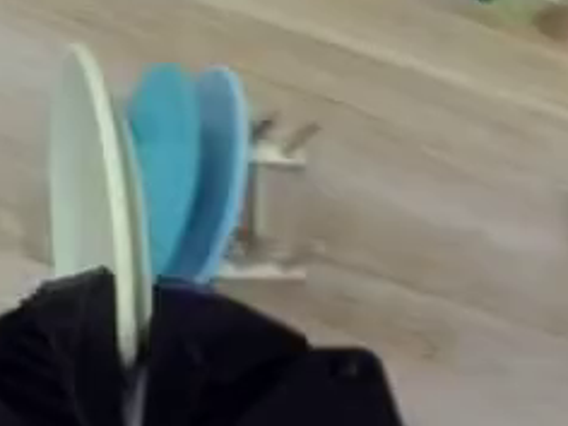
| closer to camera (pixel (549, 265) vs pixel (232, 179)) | pixel (232, 179) |
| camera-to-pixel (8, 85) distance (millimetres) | 483 |
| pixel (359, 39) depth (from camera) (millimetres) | 559 |
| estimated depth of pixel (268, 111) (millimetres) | 530 |
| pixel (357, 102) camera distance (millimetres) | 549 |
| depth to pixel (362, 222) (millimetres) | 532 |
